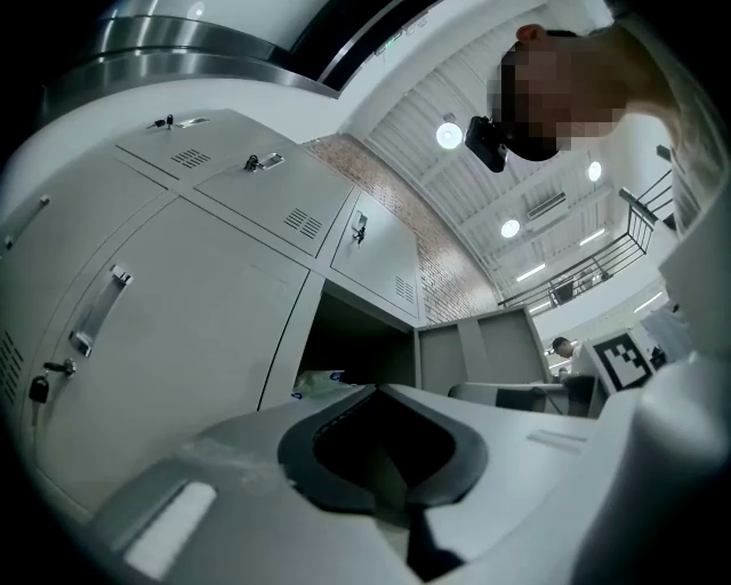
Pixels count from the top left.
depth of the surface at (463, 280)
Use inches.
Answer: Looks like 95.5 in.
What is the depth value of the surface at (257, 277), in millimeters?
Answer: The surface at (257, 277) sits about 212 mm away.
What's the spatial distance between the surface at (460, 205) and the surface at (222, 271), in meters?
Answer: roughly 4.888 m
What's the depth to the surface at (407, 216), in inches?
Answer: Approximately 81.1 in.
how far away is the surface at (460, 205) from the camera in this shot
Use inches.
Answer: The camera is 147.3 in from the surface at (460, 205).
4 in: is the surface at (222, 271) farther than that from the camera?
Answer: yep
